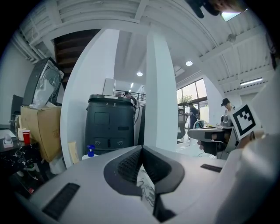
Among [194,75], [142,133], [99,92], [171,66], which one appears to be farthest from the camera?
[194,75]

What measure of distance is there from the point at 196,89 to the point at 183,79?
130.3cm

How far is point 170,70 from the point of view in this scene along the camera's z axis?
54.7cm

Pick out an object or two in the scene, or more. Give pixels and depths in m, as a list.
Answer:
- bottle (89,151): 0.245 m

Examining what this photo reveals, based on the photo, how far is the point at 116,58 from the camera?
3.378 meters

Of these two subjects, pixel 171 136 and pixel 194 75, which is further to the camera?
pixel 194 75

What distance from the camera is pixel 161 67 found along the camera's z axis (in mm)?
512

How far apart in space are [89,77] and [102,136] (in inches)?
33.29

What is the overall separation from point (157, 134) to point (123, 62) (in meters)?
5.015

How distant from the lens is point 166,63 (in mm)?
542

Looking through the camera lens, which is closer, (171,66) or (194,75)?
(171,66)

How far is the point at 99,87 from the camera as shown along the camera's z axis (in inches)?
50.33

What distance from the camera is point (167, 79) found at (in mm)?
515

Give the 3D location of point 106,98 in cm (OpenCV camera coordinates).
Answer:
(-33.0, -14.2, 59.4)

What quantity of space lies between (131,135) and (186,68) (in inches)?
225.80

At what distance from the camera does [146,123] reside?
1.993ft

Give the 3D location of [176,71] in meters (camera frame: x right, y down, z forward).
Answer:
(2.692, -3.198, 4.220)

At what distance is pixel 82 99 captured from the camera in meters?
0.673
